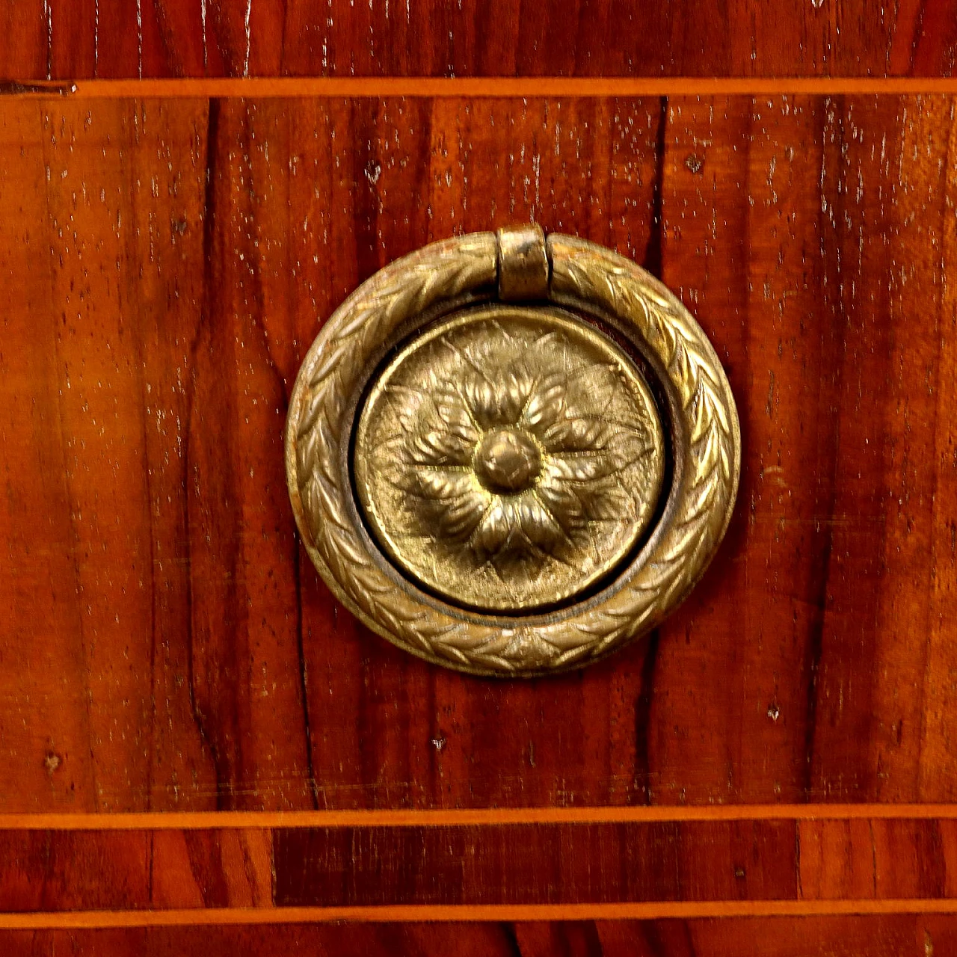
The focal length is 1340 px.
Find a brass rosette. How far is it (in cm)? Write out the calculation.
Location: (511, 453)
Opposite edges: (289, 479), (737, 426)
Span in pixels = √((737 − 289)² + (479 − 426)²) = 451 px
Real span ≈ 6.0 cm
Depth = focal length × real span / span in pixels = 1340 × 6.0 / 451 = 17.8 cm
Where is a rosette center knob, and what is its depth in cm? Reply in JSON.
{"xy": [508, 460], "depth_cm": 17.5}
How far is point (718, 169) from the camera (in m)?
0.178
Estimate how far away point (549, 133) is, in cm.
17.7
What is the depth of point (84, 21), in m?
0.176
